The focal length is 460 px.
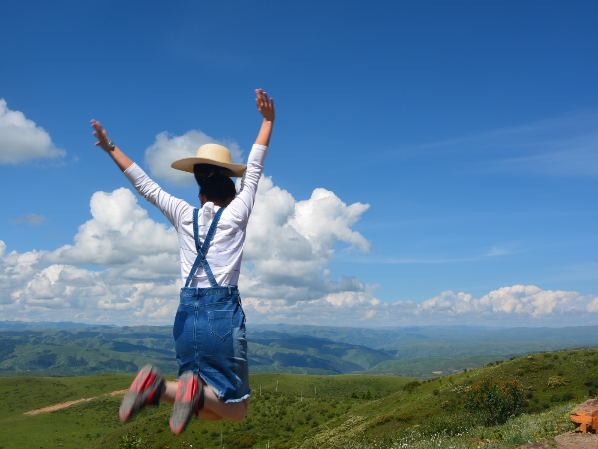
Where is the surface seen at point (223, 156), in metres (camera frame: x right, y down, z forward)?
(-0.75, -0.66, 4.45)

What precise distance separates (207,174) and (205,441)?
239 feet

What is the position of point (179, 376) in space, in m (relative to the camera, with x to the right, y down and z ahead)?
(-1.05, 1.32, 4.07)

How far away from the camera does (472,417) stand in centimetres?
2883

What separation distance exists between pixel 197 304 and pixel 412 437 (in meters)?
12.2

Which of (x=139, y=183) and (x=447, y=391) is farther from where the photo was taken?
(x=447, y=391)

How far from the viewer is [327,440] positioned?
147 ft

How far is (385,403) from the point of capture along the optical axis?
6167 cm

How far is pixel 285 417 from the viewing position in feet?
253

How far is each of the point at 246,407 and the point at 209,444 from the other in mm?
69309

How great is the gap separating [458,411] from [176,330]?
43457mm

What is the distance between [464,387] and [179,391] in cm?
5218

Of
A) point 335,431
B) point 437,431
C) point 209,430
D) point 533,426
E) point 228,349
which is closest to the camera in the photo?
point 228,349

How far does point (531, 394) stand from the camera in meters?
47.2

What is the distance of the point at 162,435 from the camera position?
68.8 metres

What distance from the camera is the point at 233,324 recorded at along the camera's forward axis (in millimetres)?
3904

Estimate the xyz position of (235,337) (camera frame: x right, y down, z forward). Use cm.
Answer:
(-54, 93, 388)

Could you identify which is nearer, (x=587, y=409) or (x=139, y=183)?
(x=139, y=183)

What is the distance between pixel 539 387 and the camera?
161ft

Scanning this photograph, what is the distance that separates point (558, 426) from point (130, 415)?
1303cm

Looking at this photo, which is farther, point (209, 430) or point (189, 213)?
point (209, 430)

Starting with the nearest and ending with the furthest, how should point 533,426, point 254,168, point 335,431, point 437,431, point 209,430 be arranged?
point 254,168
point 533,426
point 437,431
point 335,431
point 209,430

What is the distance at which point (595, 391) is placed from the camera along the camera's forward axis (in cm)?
4479
